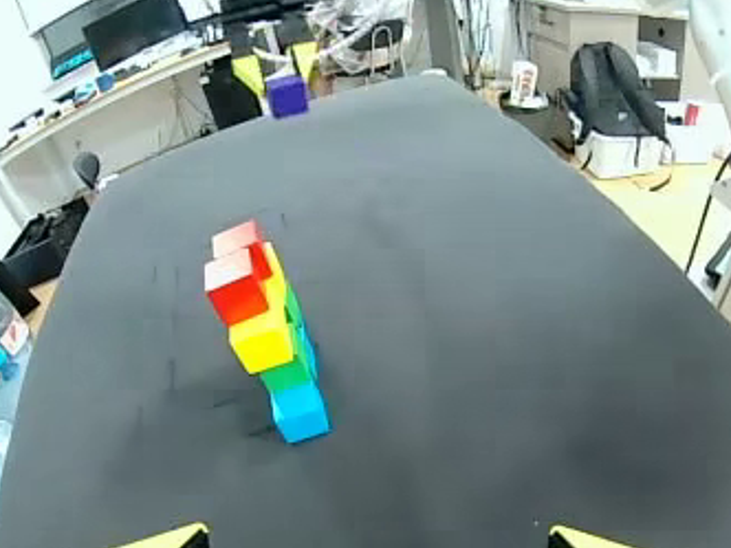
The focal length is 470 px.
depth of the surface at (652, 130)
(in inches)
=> Around 65.4 in.
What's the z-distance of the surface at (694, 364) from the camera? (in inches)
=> Around 11.2 in.
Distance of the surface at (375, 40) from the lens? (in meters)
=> Around 2.013 m.
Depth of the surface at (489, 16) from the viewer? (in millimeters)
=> Around 2307 mm.
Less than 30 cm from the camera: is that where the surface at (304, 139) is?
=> No.
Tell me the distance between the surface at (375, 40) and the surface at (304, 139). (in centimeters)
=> Around 160.6 cm.
